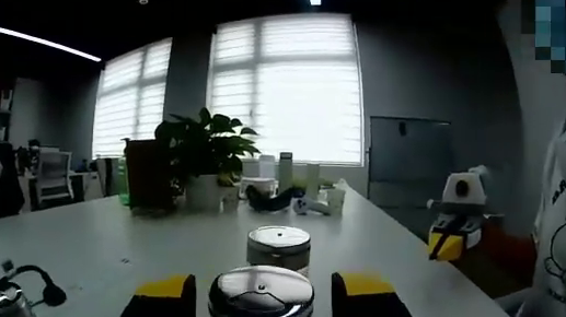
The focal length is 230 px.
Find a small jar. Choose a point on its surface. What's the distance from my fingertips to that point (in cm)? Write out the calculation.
Where the fingertips would meet: at (261, 262), depth ≈ 12.4 cm
Small jar: at (281, 247), depth ≈ 16.9 cm
Forward = object depth − fingertip depth = 16.9 − 12.4 = 4.5 cm
Right of the fingertips ≈ 1.5 cm
Down from the fingertips ≈ 0.6 cm
Straight-line distance = √(forward² + right² + down²) = √(4.5² + 1.5² + 0.6²) = 4.8 cm
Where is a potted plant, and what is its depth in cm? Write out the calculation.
Pixel: (206, 147)
Edges: (175, 183), (226, 116)
Span in the image = √((226 − 175)² + (183 − 116)²) = 84 px
True span ≈ 30.2 cm
Distance = focal length × true span ÷ span in the image = 230 × 30.2 ÷ 84 = 82.7 cm
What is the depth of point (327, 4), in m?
2.159
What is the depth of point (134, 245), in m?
0.418
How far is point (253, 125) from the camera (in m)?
2.497
